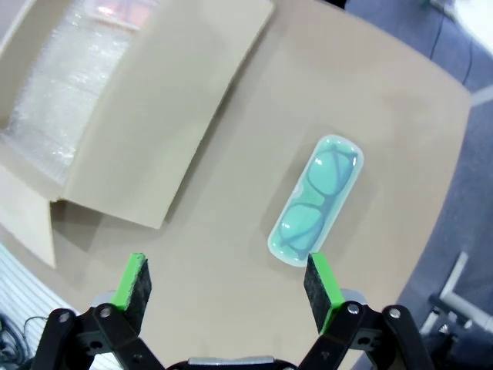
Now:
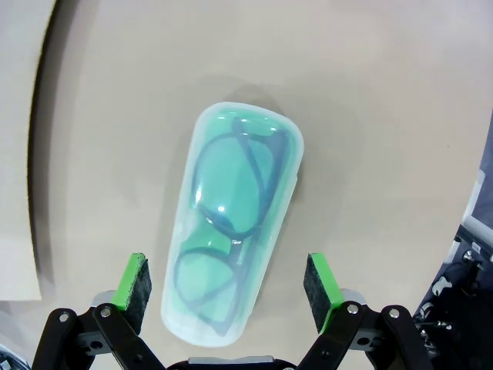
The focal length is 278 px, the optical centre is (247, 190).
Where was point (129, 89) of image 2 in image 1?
[276, 116]
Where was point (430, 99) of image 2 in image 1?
[418, 155]
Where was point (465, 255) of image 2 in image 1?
[441, 329]
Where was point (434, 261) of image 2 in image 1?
[417, 247]
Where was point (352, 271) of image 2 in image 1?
[371, 241]
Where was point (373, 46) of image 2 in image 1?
[394, 125]
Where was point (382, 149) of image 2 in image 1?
[392, 175]
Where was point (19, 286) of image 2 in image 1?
[148, 213]
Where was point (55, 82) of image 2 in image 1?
[227, 95]
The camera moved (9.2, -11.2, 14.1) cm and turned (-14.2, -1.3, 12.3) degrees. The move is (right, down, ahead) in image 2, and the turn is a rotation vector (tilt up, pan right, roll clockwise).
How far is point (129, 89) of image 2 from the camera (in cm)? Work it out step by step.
Same point in image 1: (276, 116)
Lens distortion: too large to triangulate
Estimated depth ≈ 16.3 cm
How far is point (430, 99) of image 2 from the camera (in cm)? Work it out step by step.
Same point in image 1: (418, 155)
Lens distortion: too large to triangulate
Estimated depth ≈ 15.4 cm
